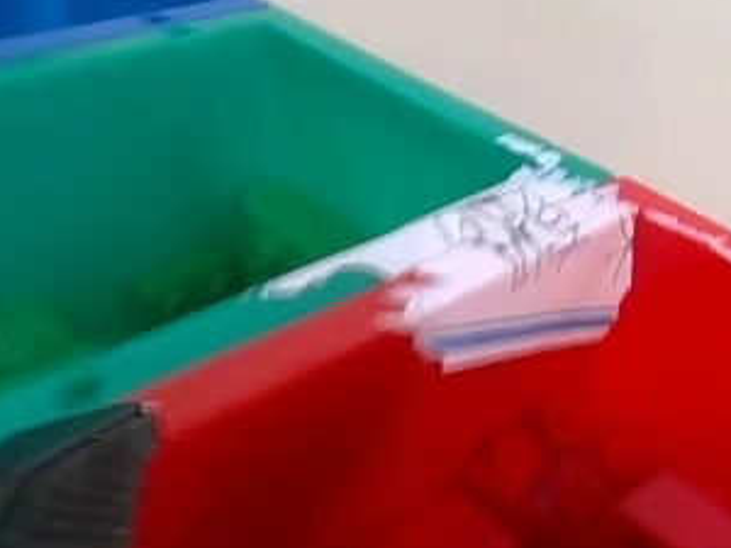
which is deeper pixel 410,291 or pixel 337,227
Pixel 337,227
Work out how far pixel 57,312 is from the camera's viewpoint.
Approx. 10.1 in
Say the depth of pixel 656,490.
Approx. 7.1 in
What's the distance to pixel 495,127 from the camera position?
Approx. 8.8 in
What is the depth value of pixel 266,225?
Approx. 11.4 in
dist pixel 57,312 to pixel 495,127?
Approx. 4.8 in
